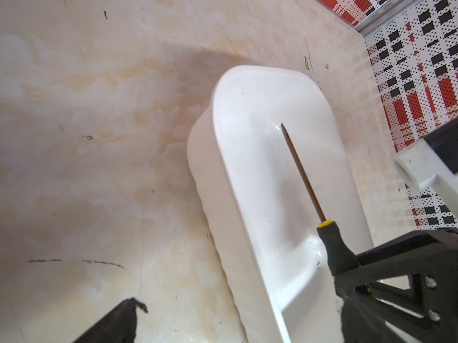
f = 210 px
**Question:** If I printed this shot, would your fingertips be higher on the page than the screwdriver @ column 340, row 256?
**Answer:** No.

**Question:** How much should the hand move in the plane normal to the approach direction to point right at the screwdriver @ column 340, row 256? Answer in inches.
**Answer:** 3.6 in to the right, 1.8 in down.

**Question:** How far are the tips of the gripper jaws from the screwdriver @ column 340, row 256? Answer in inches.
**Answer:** 5.2 in.

